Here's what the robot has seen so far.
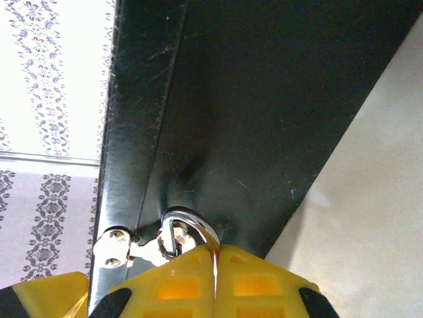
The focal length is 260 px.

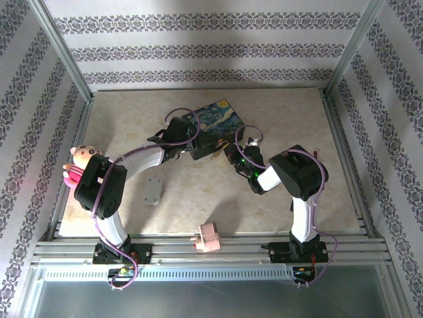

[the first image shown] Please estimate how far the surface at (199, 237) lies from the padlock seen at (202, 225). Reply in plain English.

About 1.7 centimetres apart.

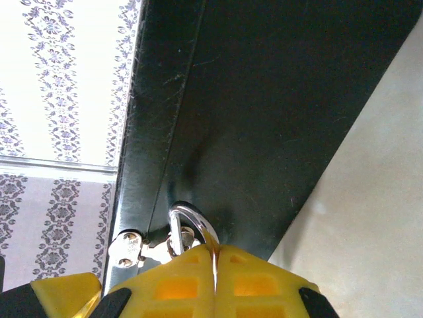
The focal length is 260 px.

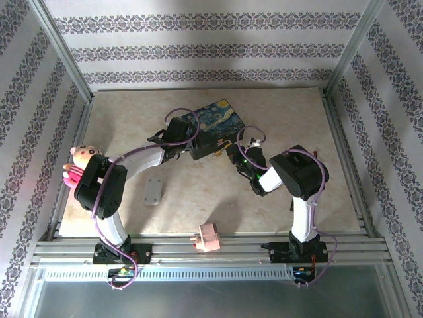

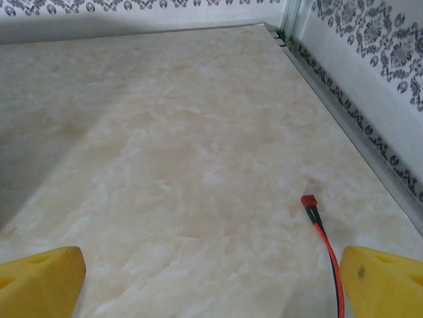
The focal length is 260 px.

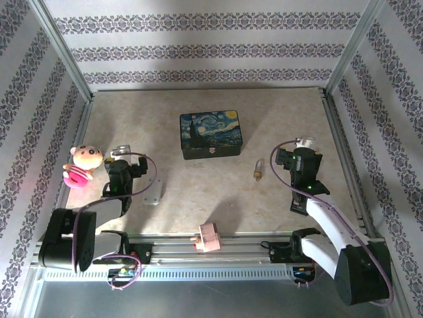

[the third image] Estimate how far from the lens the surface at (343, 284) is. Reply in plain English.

That's 10.0 centimetres.

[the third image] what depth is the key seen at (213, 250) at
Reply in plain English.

It's 8.5 centimetres away.

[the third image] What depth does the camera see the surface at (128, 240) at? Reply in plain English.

Looks like 10.2 centimetres.

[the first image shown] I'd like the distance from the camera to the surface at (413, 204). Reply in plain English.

Its depth is about 7.6 centimetres.

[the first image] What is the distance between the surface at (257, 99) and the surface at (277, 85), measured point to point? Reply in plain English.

Around 0.8 centimetres, point to point.

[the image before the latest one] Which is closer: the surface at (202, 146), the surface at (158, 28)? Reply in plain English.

Going with the surface at (202, 146).

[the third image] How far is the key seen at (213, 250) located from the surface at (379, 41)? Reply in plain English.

Looks like 8.9 centimetres.

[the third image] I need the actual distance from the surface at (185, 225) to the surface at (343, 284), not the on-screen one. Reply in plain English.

About 6.6 centimetres, straight-line.

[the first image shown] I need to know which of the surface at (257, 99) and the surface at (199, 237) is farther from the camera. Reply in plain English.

The surface at (199, 237), by depth.

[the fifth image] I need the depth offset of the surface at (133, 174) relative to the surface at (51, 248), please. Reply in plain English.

5.2 centimetres more distance.

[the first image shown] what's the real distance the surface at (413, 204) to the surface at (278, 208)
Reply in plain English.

Around 5.1 centimetres.

